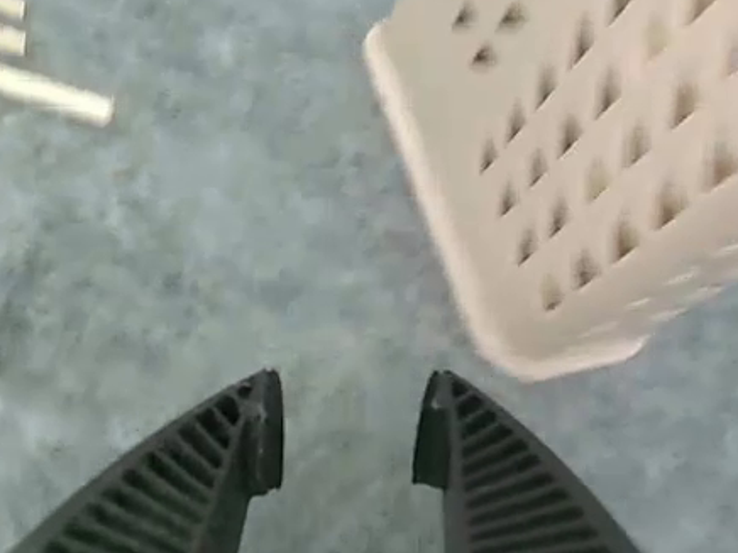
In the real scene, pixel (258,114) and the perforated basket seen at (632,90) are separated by 12.1 centimeters, point to point.
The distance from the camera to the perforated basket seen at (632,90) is 17.7 centimeters.
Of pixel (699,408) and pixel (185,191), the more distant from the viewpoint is pixel (699,408).
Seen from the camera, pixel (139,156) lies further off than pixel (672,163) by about 5.2 centimeters.
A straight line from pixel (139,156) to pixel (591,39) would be 12.9 centimeters long.
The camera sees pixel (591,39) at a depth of 18.5 centimeters.
